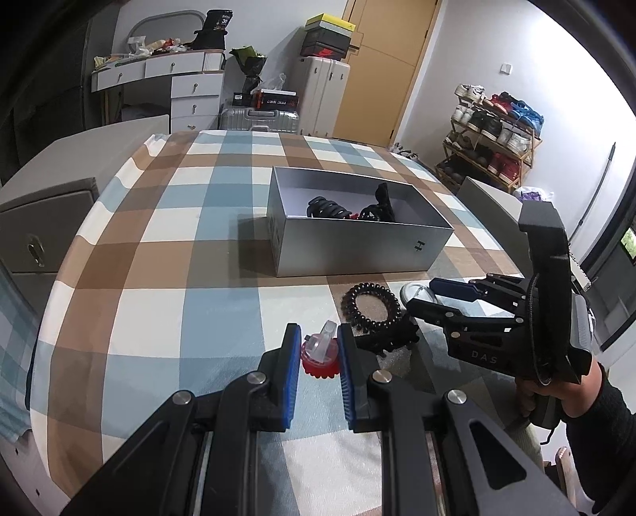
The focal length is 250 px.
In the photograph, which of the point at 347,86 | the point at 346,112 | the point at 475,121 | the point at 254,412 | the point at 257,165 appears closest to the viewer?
the point at 254,412

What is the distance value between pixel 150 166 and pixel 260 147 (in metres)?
0.219

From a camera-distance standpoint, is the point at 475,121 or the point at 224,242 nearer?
the point at 224,242

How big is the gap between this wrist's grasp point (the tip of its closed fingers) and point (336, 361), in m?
0.024

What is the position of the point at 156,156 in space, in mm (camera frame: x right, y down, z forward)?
(-302, -214, 345)

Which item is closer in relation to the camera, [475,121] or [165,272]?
[165,272]

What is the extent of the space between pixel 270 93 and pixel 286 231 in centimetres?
137.6

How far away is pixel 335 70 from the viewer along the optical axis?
3.963ft

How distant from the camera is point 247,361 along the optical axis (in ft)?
0.518

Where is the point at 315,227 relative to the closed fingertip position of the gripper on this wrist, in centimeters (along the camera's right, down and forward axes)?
(-0.2, -6.9, 5.5)

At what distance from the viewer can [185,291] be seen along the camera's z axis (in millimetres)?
183

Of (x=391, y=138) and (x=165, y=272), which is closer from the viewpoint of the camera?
(x=165, y=272)

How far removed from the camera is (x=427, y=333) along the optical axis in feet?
0.689

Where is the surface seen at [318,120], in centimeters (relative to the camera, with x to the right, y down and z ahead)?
(0.0, -105.0, 147.5)

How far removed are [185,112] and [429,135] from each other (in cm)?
206.3

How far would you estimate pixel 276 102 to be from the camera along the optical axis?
45.66 inches

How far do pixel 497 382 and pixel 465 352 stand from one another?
0.106 meters

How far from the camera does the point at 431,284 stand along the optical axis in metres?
0.242

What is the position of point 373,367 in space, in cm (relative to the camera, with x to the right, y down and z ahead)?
(2.1, 3.7, 8.8)

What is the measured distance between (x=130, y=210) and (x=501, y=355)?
0.398 m

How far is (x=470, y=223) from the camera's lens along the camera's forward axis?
1.398ft

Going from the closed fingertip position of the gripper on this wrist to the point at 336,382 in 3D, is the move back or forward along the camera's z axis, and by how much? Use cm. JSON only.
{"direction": "forward", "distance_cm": 3.1}

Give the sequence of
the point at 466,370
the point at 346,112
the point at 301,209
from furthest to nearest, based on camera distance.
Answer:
the point at 346,112 > the point at 301,209 > the point at 466,370

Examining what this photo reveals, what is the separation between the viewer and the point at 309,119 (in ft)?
4.750

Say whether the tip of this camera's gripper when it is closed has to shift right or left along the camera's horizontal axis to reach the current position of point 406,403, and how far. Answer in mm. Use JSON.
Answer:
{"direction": "right", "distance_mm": 27}

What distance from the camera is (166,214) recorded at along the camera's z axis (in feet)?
0.796

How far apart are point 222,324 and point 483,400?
23.9 cm
